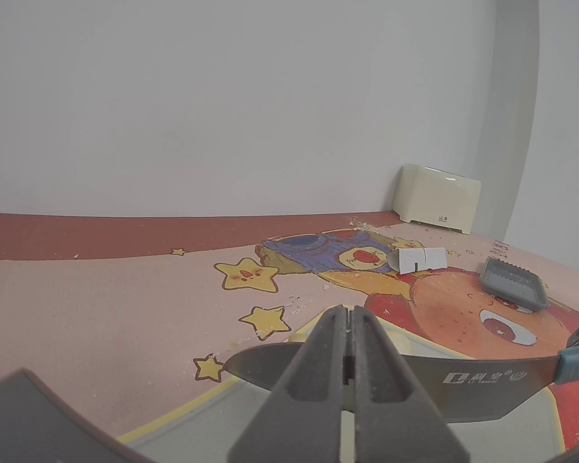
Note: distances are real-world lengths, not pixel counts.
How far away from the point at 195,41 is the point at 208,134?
12.4 centimetres

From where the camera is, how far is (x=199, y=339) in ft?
0.496

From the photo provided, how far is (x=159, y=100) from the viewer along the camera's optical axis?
253 millimetres

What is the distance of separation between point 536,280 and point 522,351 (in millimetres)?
226

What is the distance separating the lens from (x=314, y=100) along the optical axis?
37.1 cm

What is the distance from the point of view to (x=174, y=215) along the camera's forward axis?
328mm

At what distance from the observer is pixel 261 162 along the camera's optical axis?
1.212ft

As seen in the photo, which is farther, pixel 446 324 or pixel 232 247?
pixel 232 247

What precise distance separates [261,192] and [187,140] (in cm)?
14.4

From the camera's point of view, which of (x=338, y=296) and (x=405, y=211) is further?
(x=405, y=211)

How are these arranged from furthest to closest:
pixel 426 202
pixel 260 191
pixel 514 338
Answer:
1. pixel 426 202
2. pixel 260 191
3. pixel 514 338

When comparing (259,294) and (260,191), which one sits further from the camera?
(260,191)

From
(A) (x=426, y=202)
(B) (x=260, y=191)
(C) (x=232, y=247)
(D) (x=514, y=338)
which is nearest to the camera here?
(D) (x=514, y=338)

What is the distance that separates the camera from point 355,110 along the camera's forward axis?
42.9 centimetres

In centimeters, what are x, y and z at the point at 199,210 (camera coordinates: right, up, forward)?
(-13.2, 2.8, 34.6)

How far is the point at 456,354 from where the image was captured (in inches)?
5.84

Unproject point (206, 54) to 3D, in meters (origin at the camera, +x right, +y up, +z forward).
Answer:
(-0.121, 0.221, 0.254)

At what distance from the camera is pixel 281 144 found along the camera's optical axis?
375mm

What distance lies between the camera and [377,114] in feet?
1.529

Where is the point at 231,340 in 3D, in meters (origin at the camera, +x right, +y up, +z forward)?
(-0.040, -0.073, 0.156)

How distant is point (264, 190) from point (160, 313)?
26.8 cm

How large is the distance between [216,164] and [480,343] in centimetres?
37.8

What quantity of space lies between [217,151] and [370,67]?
14.18 inches
